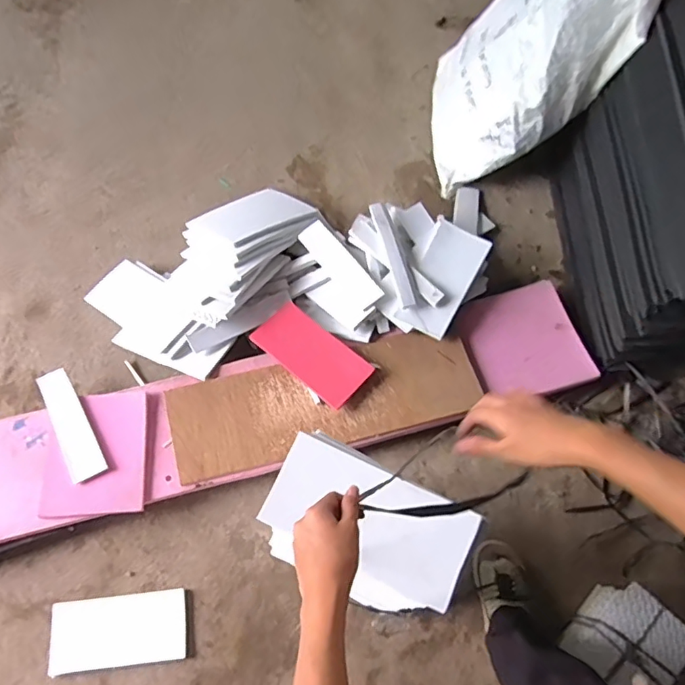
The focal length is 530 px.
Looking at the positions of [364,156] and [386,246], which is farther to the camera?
[364,156]

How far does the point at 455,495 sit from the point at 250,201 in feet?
2.948

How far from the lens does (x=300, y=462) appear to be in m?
0.724

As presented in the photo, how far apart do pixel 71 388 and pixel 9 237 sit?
54.3 cm

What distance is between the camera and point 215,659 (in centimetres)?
100.1

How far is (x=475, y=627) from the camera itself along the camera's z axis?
105.0 cm

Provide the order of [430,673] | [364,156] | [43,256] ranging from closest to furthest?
[430,673]
[43,256]
[364,156]

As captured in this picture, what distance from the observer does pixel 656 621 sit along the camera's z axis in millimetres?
977

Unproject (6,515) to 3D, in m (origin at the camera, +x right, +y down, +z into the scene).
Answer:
(-0.699, 0.360, 1.044)

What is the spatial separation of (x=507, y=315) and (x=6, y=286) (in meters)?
1.255

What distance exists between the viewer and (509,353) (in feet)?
4.113

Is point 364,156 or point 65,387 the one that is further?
point 364,156

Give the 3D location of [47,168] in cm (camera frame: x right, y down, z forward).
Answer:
(-83.8, -48.5, 154.0)

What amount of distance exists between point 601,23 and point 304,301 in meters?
0.849

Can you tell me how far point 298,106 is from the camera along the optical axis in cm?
168.5

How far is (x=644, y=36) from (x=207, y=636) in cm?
146.9

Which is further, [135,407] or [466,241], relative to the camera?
[466,241]

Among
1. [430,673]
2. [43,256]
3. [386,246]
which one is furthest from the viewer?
[43,256]

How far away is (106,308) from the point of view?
4.256 ft

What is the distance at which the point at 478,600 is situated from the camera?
1.069 m

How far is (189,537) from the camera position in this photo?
3.632ft

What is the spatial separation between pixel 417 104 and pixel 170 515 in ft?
4.325

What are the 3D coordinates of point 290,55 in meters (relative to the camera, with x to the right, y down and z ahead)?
(-0.165, -0.863, 1.733)
